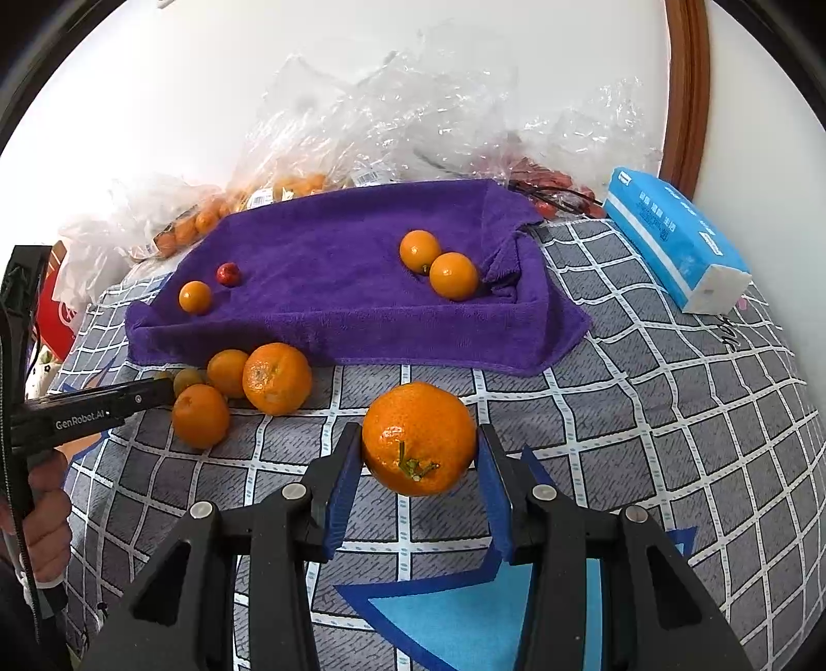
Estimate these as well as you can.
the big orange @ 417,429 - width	0.038 meters
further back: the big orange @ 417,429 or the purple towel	the purple towel
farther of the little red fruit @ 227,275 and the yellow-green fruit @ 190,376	the little red fruit
